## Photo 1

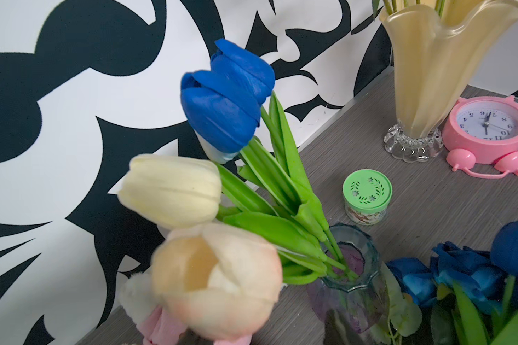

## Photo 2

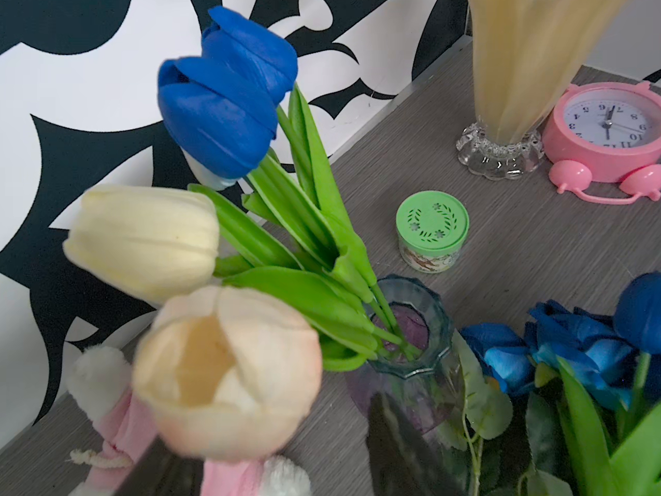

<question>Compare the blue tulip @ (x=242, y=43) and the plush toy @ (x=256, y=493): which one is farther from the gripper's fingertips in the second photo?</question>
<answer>The plush toy.</answer>
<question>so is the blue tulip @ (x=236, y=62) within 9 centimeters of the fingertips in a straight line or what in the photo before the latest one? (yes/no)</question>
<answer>No.</answer>
